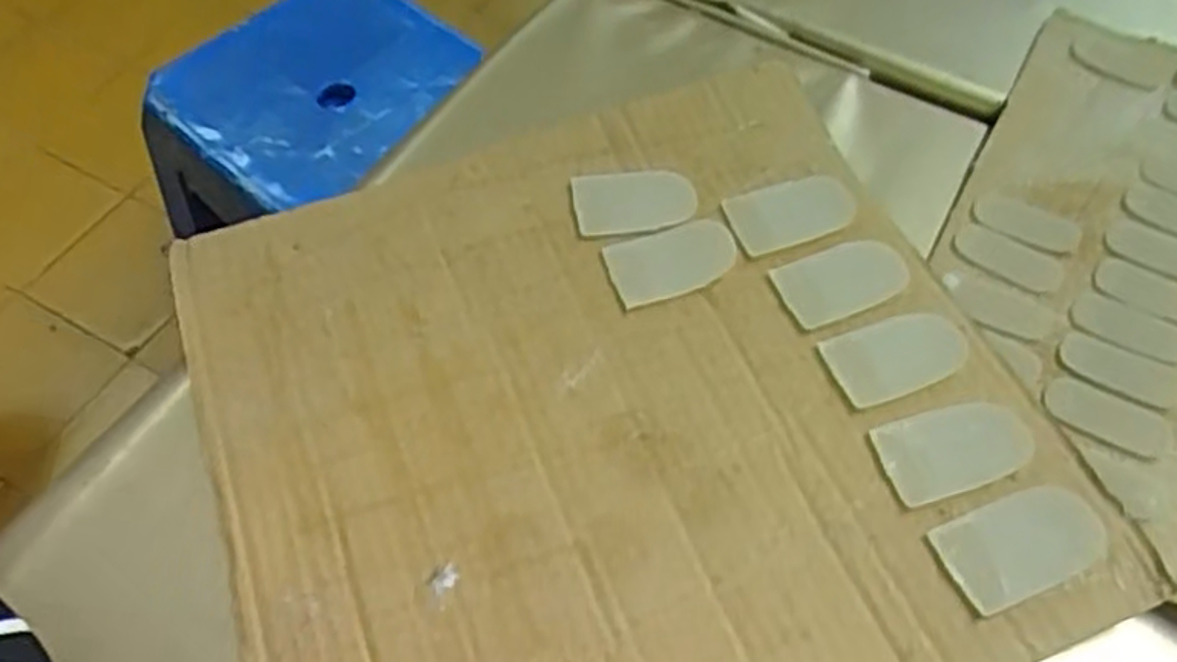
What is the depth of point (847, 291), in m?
0.37
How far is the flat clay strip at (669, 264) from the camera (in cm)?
37.4
